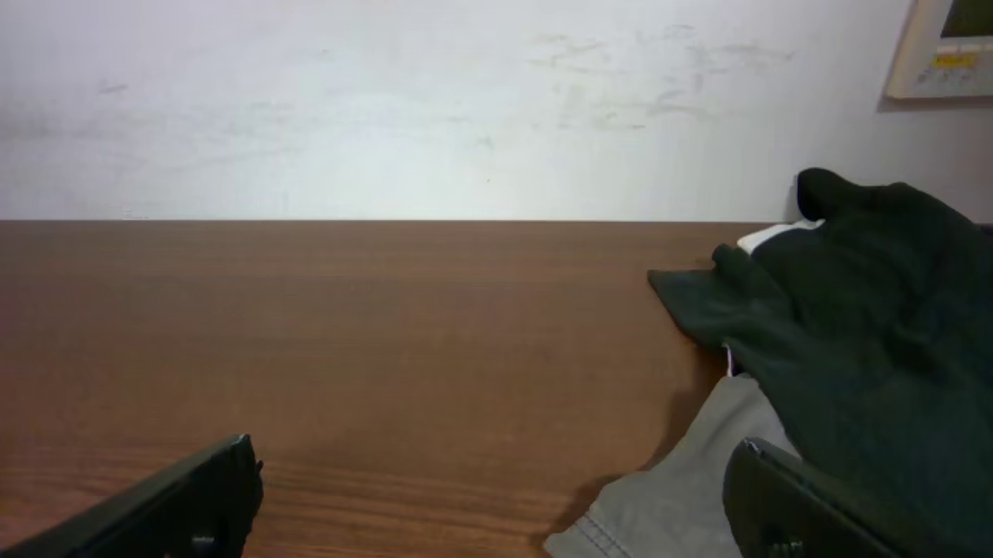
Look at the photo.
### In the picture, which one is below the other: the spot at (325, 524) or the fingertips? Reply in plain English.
The spot at (325, 524) appears below the fingertips in the picture.

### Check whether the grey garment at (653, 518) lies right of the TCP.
Yes

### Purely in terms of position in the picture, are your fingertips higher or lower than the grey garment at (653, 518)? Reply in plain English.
The fingertips are higher in the picture.

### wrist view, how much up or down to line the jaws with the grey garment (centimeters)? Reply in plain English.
The end-effector-frame vertical offset from the gripper line to the grey garment comes out to 14.7 centimeters down.

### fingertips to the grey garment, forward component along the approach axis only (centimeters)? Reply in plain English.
Depth-wise, along the approach, the grey garment lies in front of the fingers by 11.0 centimeters.

